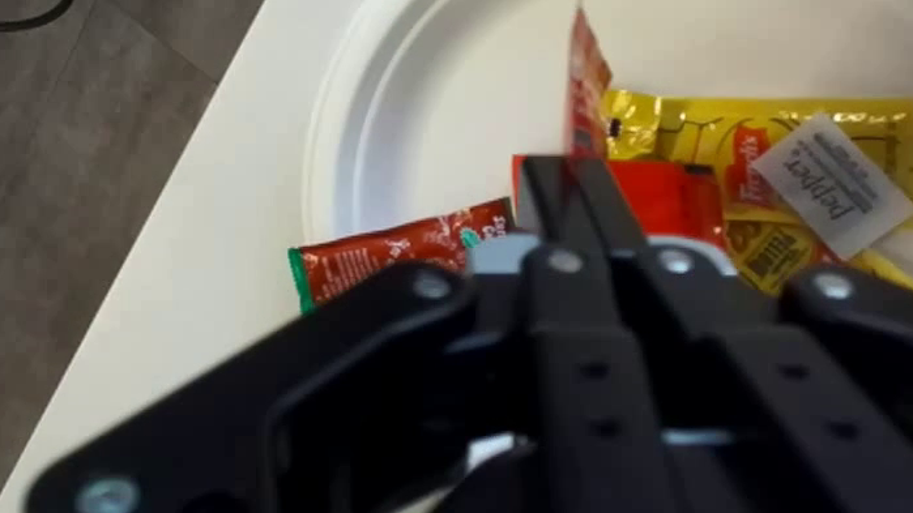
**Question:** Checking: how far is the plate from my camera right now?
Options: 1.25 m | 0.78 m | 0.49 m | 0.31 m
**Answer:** 0.31 m

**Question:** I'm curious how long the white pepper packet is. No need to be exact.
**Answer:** 0.04 m

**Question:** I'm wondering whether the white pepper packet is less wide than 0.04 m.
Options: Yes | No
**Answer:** Yes

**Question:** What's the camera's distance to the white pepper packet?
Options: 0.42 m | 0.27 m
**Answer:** 0.27 m

